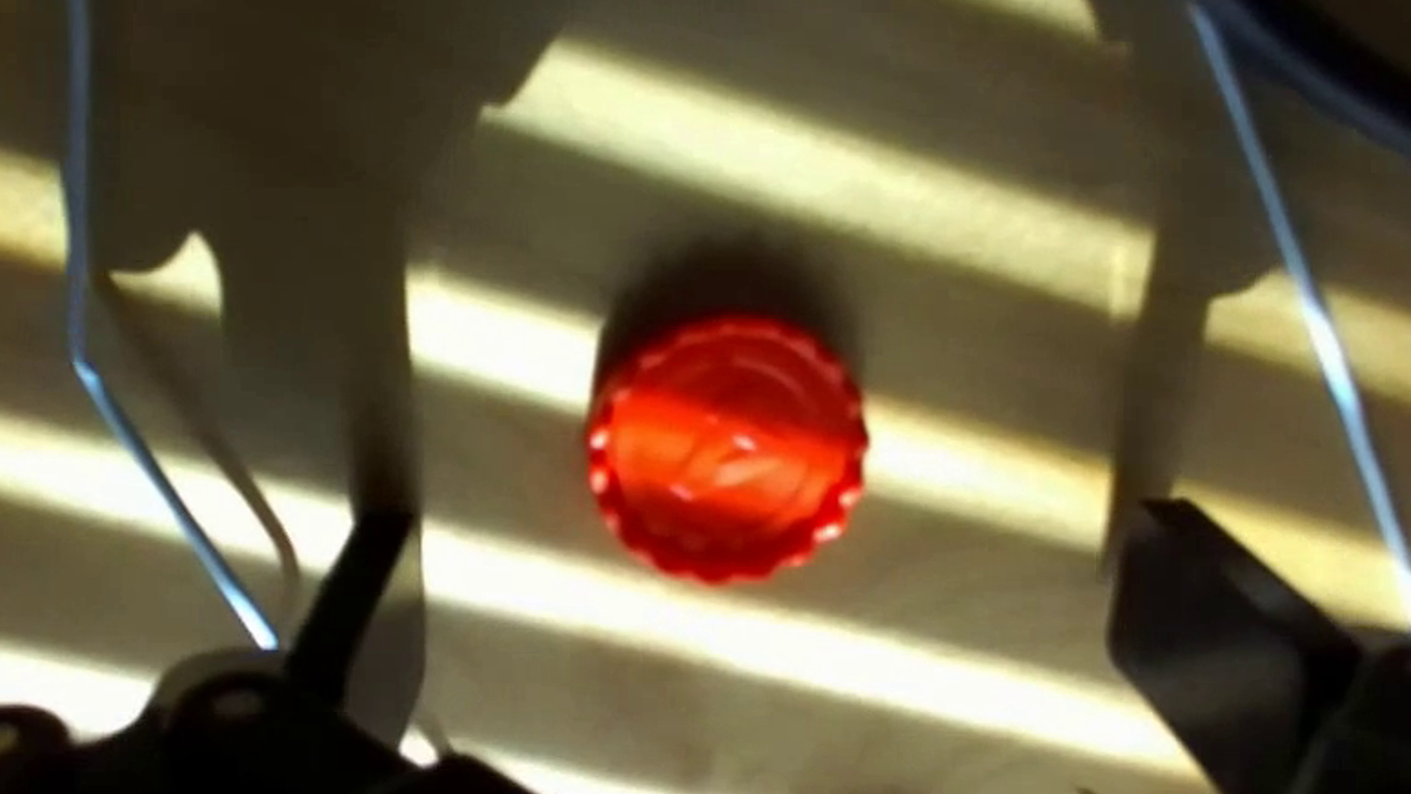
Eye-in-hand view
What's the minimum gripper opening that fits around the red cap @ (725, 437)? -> 3.0 centimetres
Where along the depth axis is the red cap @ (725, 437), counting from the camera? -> 14.6 centimetres
